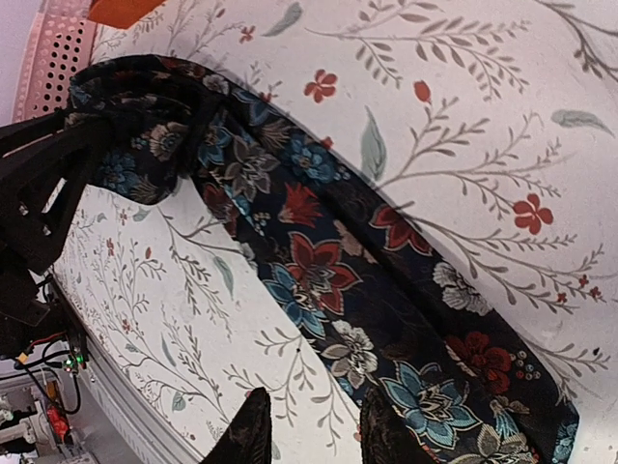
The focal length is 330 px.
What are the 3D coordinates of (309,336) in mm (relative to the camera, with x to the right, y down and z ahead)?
(0, 48, 144)

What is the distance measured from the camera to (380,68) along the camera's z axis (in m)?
0.126

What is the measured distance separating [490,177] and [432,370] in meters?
0.073

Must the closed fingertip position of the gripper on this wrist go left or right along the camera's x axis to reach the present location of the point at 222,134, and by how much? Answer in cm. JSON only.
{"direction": "left", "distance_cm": 4.7}

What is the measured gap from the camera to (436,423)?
0.340ft

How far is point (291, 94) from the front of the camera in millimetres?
152

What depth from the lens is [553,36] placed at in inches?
3.34

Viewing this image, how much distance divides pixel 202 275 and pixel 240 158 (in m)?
0.081

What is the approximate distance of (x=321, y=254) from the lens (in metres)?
0.134

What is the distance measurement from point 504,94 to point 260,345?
0.166 meters

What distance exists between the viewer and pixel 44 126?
0.130m

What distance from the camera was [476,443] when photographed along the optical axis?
0.310ft

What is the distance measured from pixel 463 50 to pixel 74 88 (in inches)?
7.20

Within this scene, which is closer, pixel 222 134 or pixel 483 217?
pixel 483 217

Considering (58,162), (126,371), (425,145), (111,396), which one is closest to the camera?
(425,145)

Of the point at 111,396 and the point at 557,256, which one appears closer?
the point at 557,256

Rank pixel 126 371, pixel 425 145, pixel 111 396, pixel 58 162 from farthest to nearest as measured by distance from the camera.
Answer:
pixel 111 396, pixel 126 371, pixel 58 162, pixel 425 145

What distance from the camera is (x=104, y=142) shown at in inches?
5.84

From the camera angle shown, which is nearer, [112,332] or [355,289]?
[355,289]

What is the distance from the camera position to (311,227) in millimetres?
137

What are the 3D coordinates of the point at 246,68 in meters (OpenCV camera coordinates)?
(-0.036, -0.091, 0.168)

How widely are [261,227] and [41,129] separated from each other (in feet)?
0.434

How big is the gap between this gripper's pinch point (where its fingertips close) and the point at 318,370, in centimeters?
6.0

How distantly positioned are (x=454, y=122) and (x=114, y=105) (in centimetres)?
16.2

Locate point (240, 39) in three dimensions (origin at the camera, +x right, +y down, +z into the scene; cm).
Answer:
(-4.1, -11.3, 17.0)

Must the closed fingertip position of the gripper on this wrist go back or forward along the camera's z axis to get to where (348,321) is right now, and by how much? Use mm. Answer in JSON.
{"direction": "forward", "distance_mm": 33}

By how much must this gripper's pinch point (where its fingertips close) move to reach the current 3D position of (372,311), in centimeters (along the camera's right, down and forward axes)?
(2.2, -2.1, 2.8)
